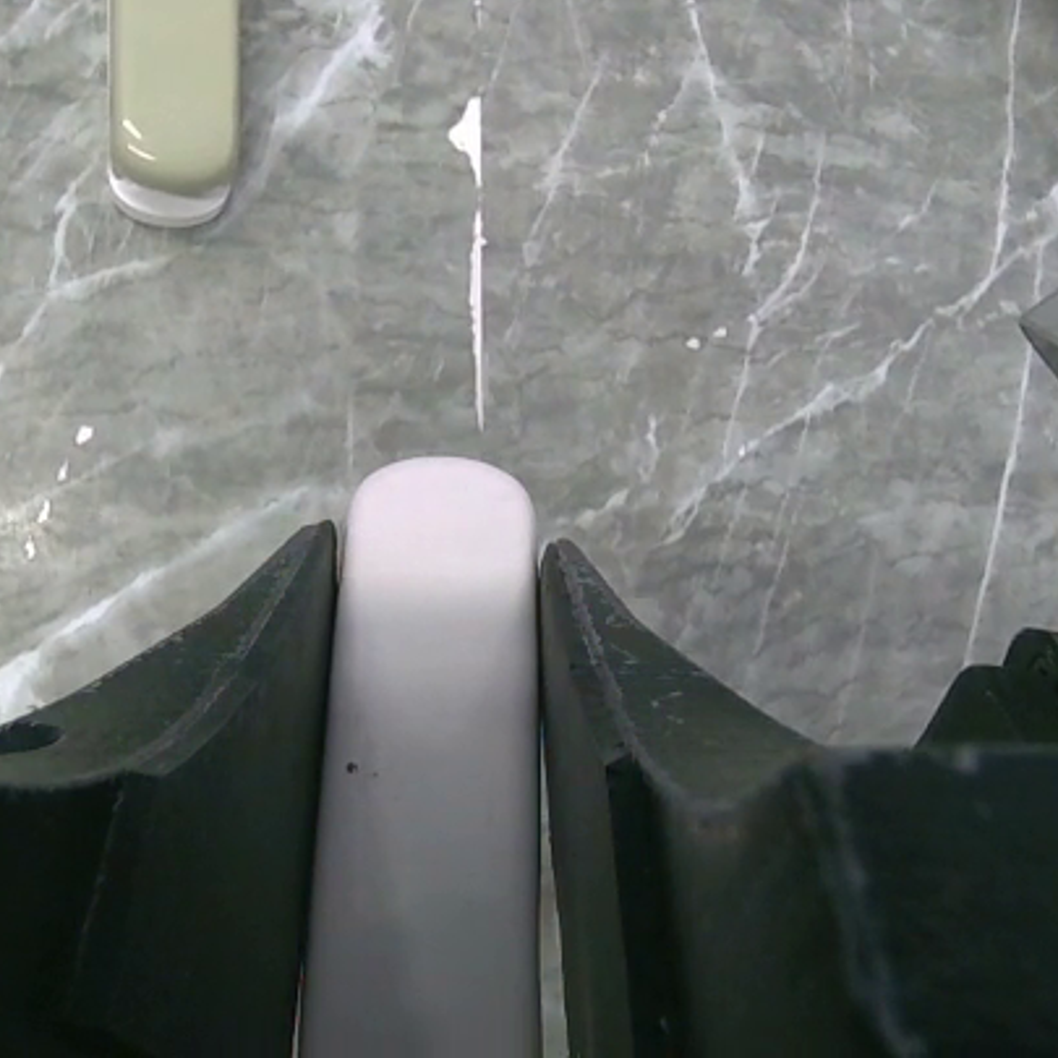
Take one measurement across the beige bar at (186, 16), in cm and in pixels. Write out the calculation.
Real size ≈ 2.8 cm
Endpoints: (108, 16), (239, 16)
Size in pixels = 239 - 108 = 131 px
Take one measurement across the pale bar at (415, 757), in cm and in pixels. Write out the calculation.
Real size ≈ 2.6 cm
Endpoints: (325, 757), (536, 757)
Size in pixels = 536 - 325 = 211 px
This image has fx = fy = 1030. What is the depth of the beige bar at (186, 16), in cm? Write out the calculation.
Depth = focal length × real size / size in pixels = 1030 × 2.8 / 131 = 22.0 cm
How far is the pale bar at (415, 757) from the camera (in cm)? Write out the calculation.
Depth = focal length × real size / size in pixels = 1030 × 2.6 / 211 = 12.7 cm
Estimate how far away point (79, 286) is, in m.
0.250
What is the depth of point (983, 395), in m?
0.346
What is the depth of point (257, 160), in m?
0.272
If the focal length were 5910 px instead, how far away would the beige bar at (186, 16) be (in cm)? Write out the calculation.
Depth = focal length × real size / size in pixels = 5910 × 2.8 / 131 = 126.3 cm
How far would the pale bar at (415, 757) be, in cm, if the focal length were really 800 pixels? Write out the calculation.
Depth = focal length × real size / size in pixels = 800 × 2.6 / 211 = 9.9 cm
